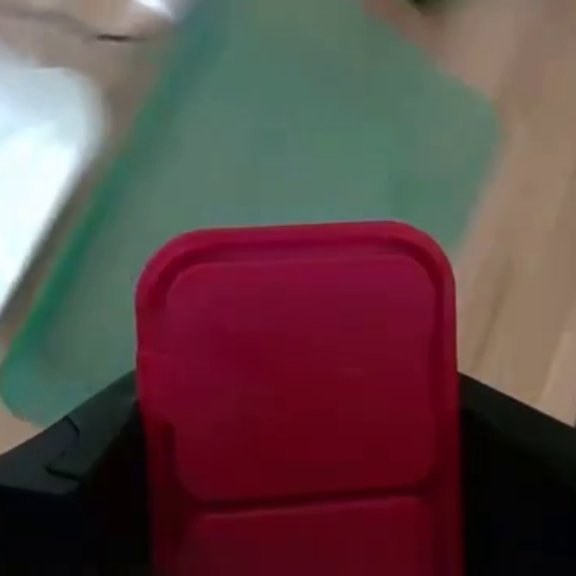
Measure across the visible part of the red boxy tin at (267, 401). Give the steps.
Real span ≈ 4.8 cm
Edge pixels: (138, 405), (458, 397)
Apparent span = sqrt((458 - 138)^2 + (405 - 397)^2) = 320 px
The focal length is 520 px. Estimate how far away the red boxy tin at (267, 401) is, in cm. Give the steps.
Distance from the camera = focal length * real span / apparent span = 520 * 4.8 / 320 = 7.8 cm
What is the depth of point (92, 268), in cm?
29.4
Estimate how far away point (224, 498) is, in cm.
7.4
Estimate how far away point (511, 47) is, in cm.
38.4
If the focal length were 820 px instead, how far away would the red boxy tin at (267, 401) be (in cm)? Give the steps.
Distance from the camera = focal length * real span / apparent span = 820 * 4.8 / 320 = 12.3 cm
